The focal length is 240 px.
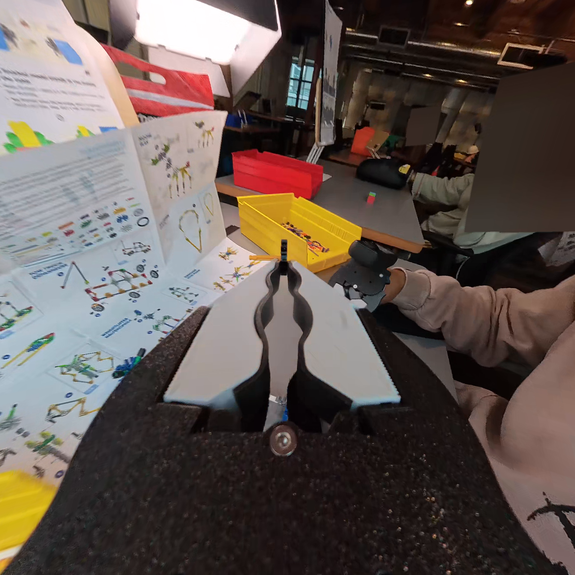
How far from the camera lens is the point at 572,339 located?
29.5 centimetres

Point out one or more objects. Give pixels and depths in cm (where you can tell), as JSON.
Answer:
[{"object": "small black connector", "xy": [283, 249], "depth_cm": 15.6}, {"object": "red bin", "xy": [277, 174], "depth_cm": 79.2}, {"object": "yellow parts bin", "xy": [298, 230]}, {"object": "short orange rod", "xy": [263, 257]}]

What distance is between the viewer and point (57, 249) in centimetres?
31.8

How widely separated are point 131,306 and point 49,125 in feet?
0.86

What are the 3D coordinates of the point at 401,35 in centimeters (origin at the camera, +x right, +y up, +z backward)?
(232.3, 514.4, -493.0)

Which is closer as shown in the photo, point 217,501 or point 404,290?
point 217,501

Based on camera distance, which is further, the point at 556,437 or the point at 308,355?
the point at 556,437

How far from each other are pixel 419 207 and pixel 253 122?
10.636ft

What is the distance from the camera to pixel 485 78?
4812 mm

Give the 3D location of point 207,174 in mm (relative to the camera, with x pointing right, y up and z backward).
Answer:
(-165, 233, -498)

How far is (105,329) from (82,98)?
1.068 feet

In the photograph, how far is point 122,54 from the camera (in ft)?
1.25

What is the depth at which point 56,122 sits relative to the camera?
0.999ft

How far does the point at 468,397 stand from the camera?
1.314 ft

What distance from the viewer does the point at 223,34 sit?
50.0cm

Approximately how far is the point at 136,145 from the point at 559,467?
1.984ft

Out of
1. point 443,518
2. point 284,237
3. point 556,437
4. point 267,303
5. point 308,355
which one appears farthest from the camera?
point 284,237

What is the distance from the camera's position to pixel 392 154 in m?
2.89
